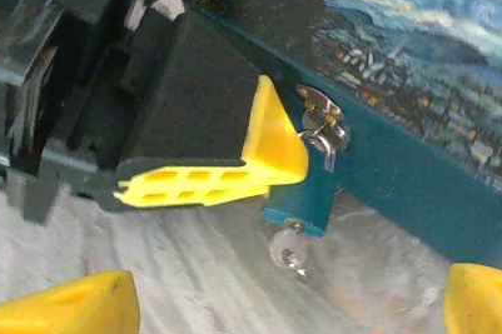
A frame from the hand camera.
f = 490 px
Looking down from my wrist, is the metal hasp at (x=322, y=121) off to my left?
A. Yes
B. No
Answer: B
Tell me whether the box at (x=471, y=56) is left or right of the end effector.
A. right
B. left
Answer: A
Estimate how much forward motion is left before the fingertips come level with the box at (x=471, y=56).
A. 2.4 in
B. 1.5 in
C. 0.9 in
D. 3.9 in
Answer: D
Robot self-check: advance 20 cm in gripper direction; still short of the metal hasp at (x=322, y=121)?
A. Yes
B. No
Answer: B
